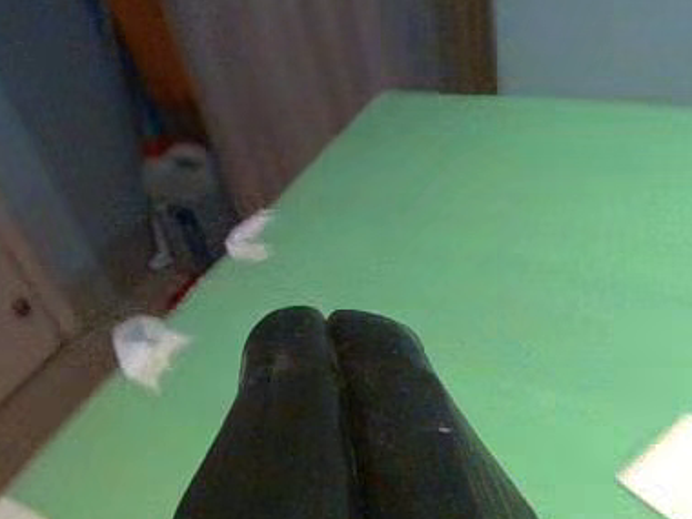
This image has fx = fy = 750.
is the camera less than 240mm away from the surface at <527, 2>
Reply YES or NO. NO
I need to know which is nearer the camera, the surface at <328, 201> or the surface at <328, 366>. surface at <328, 366>
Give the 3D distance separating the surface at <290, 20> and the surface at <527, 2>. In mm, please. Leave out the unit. 346
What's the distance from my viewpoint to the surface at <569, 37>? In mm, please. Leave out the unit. 594
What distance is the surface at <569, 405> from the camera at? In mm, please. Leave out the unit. 406
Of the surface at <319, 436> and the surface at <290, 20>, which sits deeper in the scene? surface at <290, 20>
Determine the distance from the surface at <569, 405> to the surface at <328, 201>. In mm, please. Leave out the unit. 265
